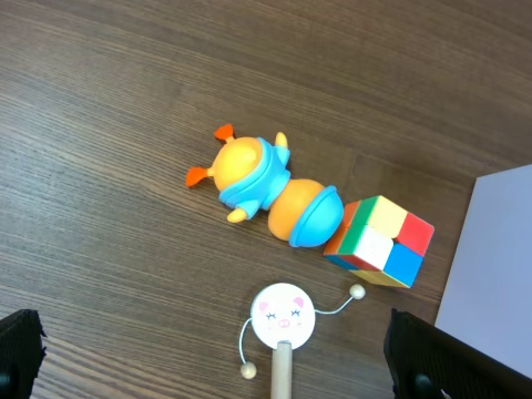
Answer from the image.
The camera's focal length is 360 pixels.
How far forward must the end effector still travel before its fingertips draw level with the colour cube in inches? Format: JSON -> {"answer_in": 5.6}
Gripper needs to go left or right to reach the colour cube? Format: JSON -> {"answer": "right"}
